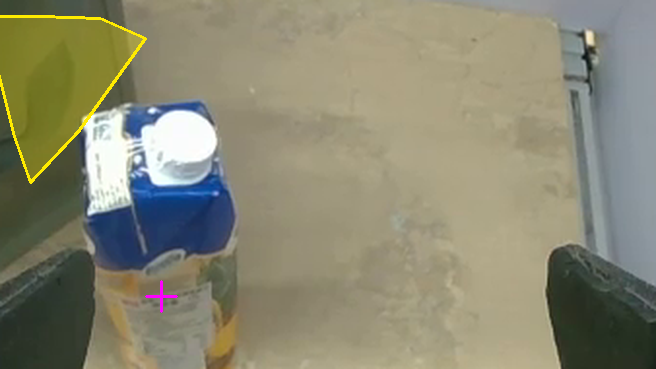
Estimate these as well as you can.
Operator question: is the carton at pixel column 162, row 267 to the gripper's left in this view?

Yes.

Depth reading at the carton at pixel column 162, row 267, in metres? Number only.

0.370

